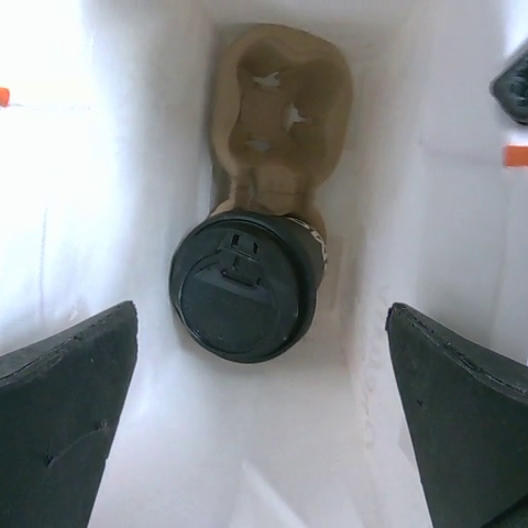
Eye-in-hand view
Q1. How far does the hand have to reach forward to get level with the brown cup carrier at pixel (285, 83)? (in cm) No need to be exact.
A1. The along-axis distance from the fingertips to the brown cup carrier at pixel (285, 83) works out to 13 cm.

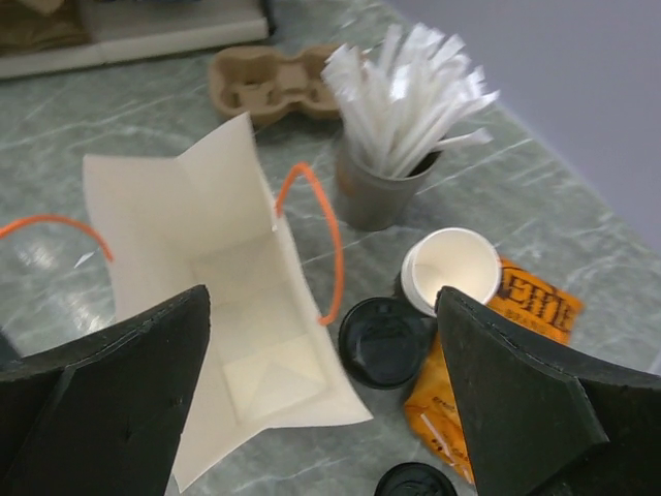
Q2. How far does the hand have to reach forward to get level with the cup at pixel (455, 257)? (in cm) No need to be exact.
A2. The along-axis distance from the fingertips to the cup at pixel (455, 257) works out to 18 cm.

